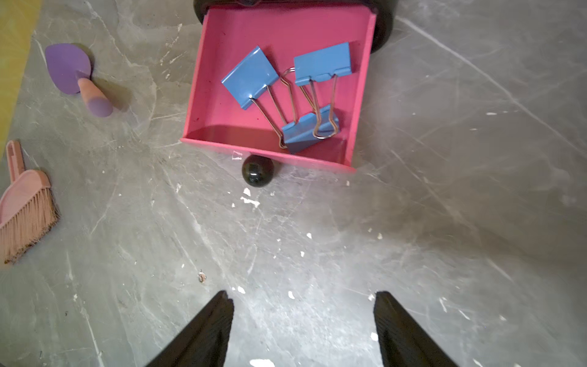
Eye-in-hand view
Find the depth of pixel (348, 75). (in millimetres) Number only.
197
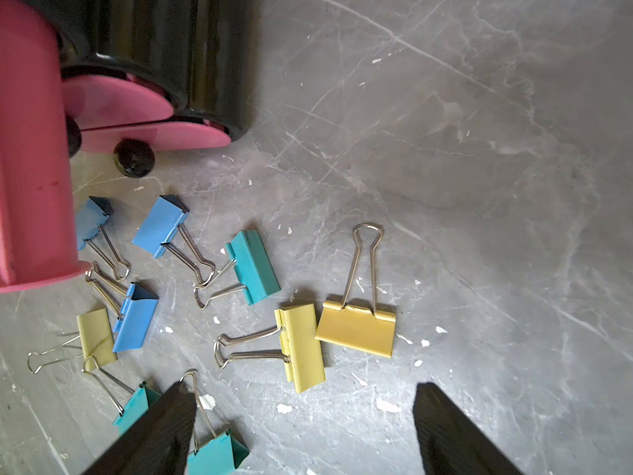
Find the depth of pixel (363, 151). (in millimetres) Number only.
215
